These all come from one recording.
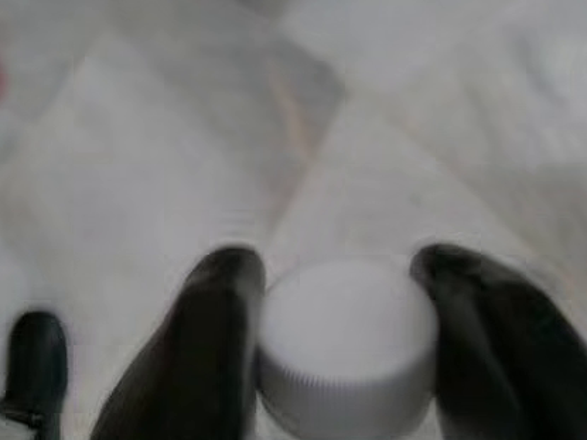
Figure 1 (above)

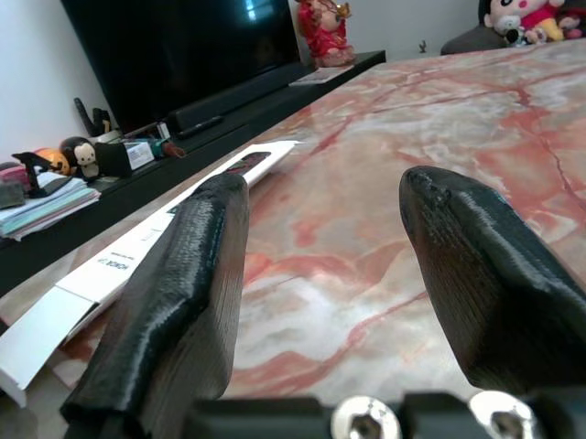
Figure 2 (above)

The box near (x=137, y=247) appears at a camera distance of 11.3 inches.
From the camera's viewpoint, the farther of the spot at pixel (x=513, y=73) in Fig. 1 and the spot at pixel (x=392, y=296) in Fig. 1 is the spot at pixel (x=513, y=73) in Fig. 1.
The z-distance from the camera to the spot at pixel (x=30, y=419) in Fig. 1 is 20.9 inches.
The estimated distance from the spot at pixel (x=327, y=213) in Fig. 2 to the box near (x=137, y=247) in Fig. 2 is 6.3 inches.
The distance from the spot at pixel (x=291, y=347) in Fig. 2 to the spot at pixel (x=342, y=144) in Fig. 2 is 12.4 inches.
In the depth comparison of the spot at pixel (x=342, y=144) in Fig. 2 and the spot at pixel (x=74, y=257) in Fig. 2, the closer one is the spot at pixel (x=74, y=257) in Fig. 2.
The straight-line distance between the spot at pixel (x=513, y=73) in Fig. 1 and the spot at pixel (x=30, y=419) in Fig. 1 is 26.9 inches.
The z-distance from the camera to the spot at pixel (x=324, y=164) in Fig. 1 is 27.5 inches.
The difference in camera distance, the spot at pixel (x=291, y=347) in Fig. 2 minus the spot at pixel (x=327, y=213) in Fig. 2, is -4.7 inches.
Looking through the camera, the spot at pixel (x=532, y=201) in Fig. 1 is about 27.6 inches away.
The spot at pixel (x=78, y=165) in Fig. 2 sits 49.9 inches from the camera.
